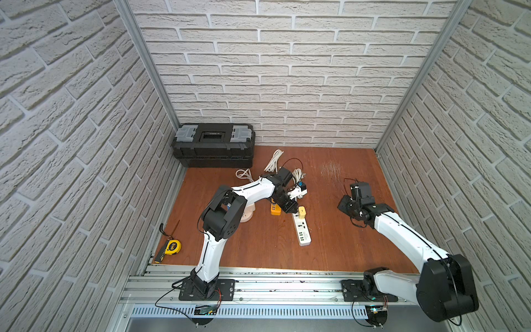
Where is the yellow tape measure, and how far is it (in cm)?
(171, 247), 83.5 cm
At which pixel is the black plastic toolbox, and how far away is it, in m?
(194, 145), 1.005 m
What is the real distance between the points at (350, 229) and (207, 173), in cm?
78.7
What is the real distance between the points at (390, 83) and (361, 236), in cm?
72.9
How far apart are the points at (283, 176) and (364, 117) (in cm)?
63.5
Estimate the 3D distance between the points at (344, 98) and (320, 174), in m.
0.41
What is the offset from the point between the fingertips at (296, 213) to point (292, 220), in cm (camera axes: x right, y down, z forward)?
-1.8, 3.7, 0.8
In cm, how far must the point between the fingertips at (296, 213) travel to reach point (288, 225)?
6.8
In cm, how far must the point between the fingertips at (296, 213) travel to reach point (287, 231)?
9.1
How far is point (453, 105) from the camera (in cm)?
74.7
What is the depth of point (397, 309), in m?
0.72
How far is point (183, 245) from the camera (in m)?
0.87
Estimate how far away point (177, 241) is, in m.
0.85
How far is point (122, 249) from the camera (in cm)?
74.3
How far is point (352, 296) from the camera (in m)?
0.74
